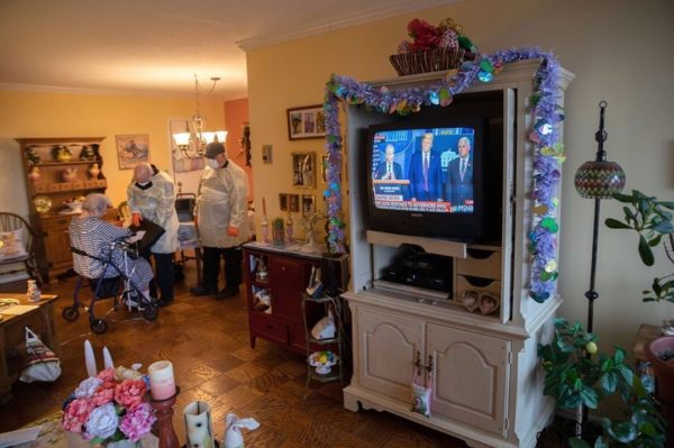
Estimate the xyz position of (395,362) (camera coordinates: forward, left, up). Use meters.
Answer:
(2.47, -0.32, -0.74)

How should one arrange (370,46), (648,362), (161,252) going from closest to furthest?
(648,362), (370,46), (161,252)

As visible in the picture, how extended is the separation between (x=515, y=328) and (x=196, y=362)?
7.75 feet

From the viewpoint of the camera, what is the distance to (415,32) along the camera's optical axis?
7.12 feet

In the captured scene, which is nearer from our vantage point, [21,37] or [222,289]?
[21,37]

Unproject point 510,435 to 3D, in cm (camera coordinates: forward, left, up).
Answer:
(214, -81, -98)

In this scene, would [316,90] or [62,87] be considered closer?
[316,90]

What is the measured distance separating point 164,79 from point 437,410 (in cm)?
485

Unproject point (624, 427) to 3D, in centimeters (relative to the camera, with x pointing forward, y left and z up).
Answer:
(171, -107, -76)

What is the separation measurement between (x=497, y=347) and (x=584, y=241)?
2.49 feet

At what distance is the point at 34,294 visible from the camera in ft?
10.9

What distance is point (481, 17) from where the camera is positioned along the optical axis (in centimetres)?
251

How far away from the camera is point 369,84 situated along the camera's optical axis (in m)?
2.32

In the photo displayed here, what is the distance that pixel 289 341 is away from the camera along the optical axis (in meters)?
3.30

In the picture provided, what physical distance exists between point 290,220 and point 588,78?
2.20 meters

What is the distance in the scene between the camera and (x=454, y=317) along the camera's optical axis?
2.21 metres

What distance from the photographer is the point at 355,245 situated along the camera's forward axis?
2.55 meters

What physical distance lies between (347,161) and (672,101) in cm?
153

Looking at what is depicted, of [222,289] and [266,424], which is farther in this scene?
[222,289]

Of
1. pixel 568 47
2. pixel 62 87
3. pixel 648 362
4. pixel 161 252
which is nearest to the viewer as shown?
pixel 648 362

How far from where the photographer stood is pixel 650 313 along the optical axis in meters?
2.24

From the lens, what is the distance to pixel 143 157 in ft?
22.5

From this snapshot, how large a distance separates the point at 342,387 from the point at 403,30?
7.50 feet
